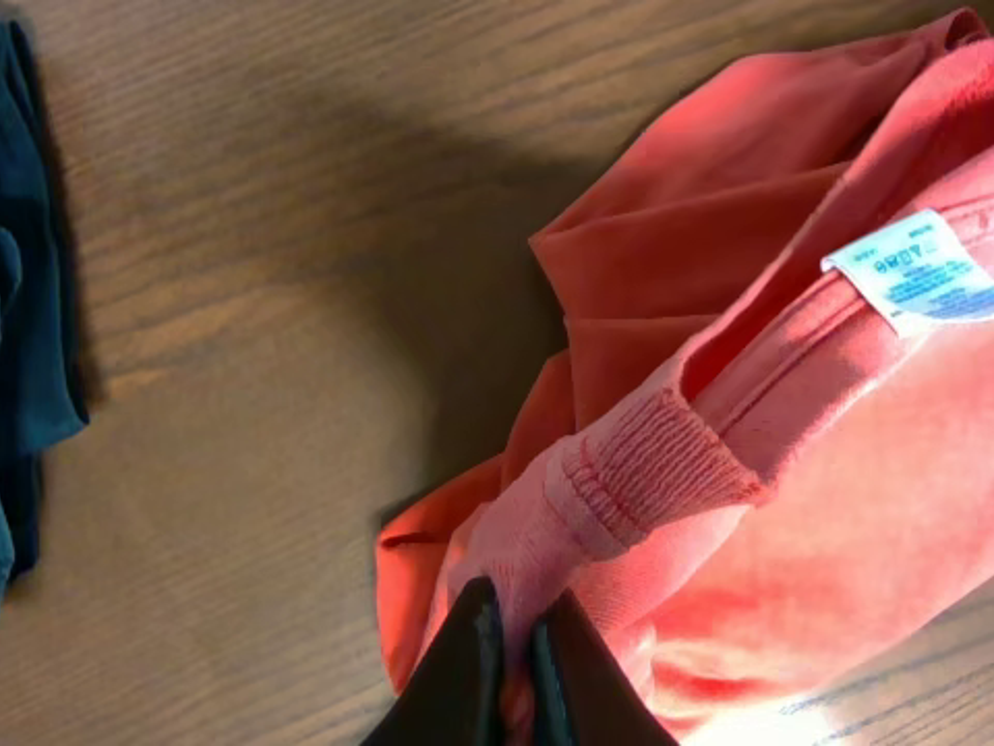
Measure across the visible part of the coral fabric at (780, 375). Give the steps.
Physical size ≈ 26.3 cm
Edge pixels: (767, 56), (793, 690)
Apparent size = √((793 - 767)² + (690 - 56)²) = 635 px
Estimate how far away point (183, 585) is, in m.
0.283
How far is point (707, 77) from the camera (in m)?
0.303
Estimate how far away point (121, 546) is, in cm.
28.4
